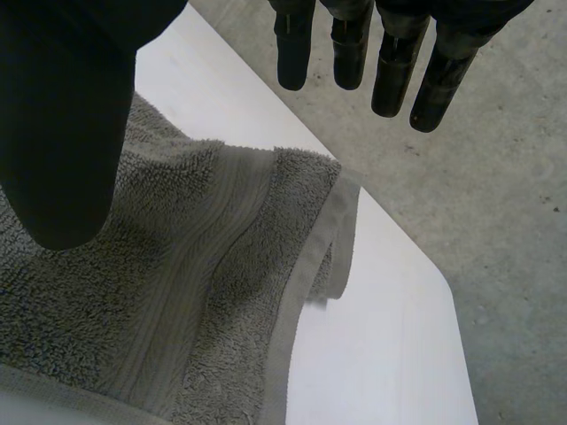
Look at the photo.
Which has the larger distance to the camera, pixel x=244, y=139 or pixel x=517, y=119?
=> pixel x=517, y=119
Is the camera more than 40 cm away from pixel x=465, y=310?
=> Yep.
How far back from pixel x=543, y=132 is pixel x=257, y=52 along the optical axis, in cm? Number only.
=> 10.2
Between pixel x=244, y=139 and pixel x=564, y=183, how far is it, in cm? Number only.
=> 51.3
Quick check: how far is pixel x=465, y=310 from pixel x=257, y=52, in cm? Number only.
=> 63.2
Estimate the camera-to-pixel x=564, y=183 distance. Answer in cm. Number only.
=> 55.3
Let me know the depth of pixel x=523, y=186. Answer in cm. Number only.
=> 57.4
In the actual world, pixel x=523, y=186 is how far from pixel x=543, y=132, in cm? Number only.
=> 8.9
